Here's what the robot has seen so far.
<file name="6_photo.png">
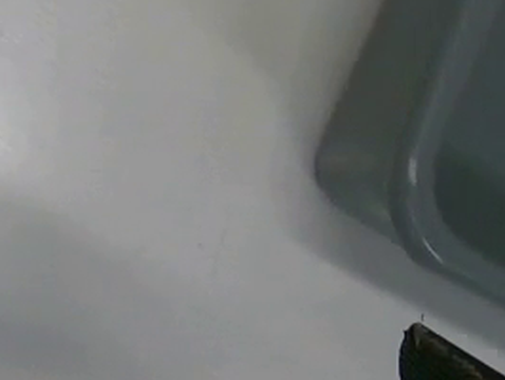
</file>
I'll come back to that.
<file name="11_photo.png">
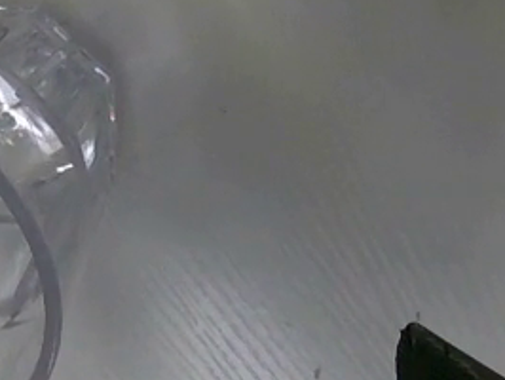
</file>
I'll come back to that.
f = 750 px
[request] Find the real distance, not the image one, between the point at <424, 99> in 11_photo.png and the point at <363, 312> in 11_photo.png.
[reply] 2.7 inches
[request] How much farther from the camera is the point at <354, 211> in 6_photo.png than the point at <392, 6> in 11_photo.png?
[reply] 10.6 inches
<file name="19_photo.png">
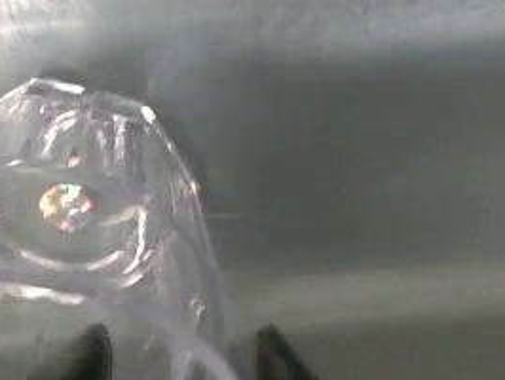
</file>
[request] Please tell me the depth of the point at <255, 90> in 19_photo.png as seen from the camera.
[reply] 7.5 inches
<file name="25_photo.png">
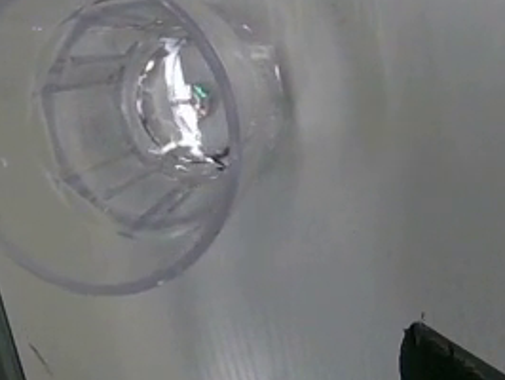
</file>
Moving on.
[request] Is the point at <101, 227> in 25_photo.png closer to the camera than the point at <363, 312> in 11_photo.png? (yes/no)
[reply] no
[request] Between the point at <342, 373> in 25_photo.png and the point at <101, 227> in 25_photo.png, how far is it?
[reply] 4.2 inches
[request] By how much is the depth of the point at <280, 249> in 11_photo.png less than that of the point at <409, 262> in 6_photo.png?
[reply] 11.6 inches
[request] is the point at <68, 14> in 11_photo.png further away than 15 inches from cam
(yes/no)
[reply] no
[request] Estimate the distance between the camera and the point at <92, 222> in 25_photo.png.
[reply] 10.8 inches
